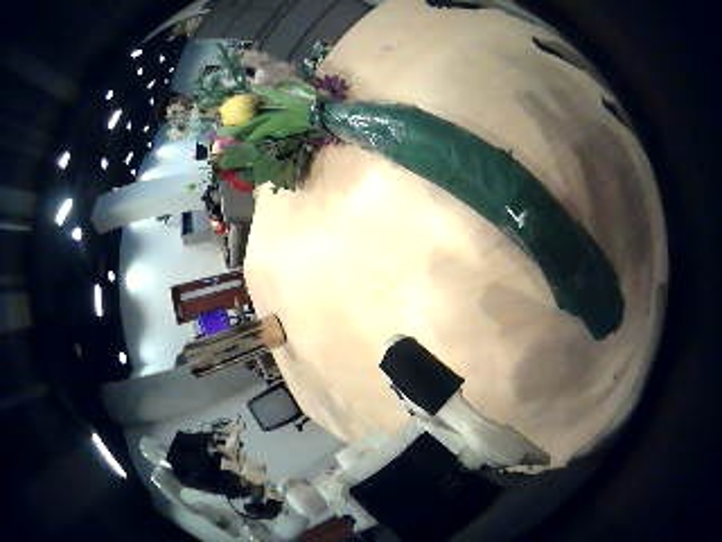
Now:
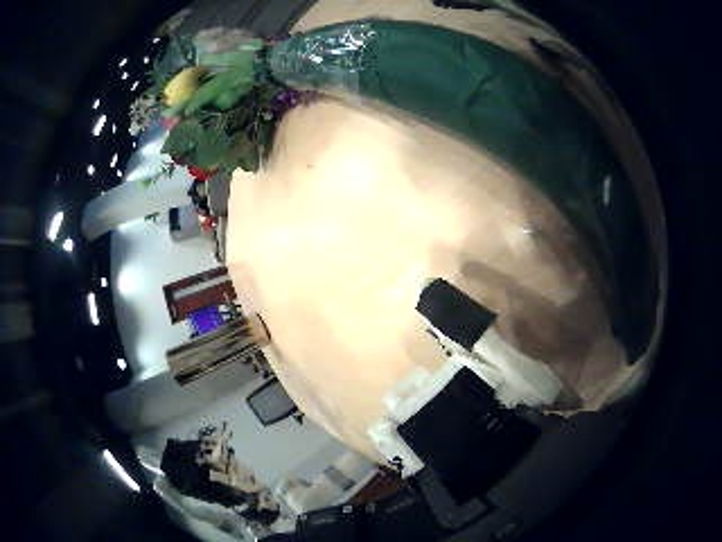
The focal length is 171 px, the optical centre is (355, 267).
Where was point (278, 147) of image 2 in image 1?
[316, 174]
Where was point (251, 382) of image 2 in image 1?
[254, 387]
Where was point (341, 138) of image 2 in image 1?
[371, 176]
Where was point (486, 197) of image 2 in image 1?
[469, 226]
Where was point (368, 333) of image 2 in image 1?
[385, 325]
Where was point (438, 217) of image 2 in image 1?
[439, 239]
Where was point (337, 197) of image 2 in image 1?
[366, 220]
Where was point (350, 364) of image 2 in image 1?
[367, 355]
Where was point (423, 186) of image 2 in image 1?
[429, 217]
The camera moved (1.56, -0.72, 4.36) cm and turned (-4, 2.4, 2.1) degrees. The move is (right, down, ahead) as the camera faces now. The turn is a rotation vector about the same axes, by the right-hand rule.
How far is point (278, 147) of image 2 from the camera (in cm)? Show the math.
In image 1: (316, 174)
Lens distortion: too large to triangulate
Depth by eye ≈ 15.9 cm
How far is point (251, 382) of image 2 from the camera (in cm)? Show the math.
In image 1: (254, 387)
Lens distortion: too large to triangulate
Depth by eye ≈ 190.3 cm
